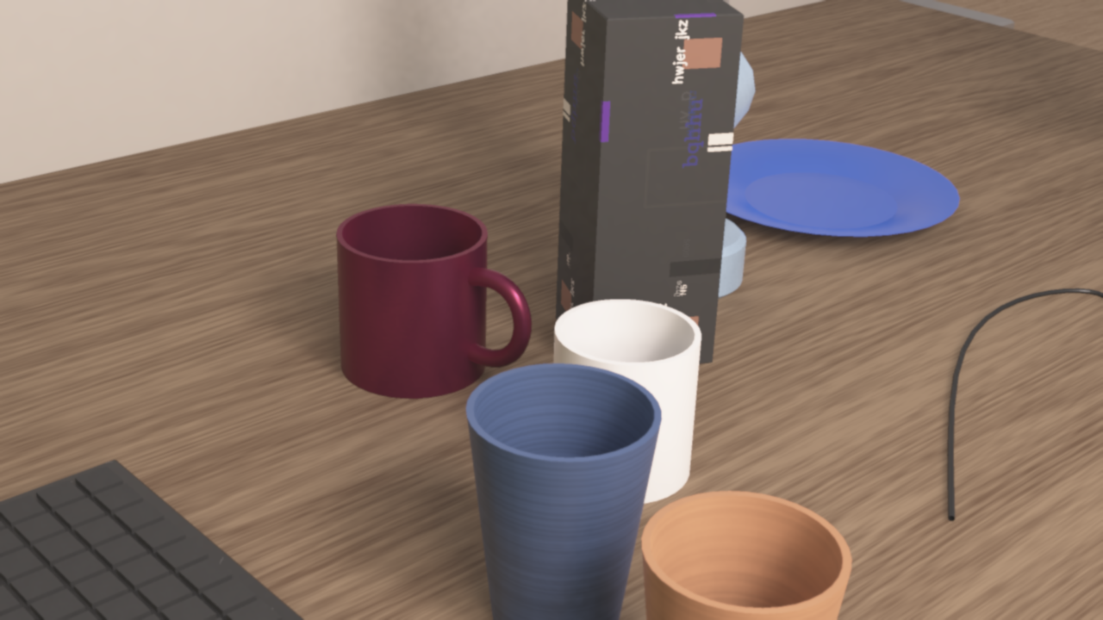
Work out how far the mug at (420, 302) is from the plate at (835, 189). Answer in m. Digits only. 0.43
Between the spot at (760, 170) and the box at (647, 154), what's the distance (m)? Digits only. 0.36
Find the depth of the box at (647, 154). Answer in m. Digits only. 0.77
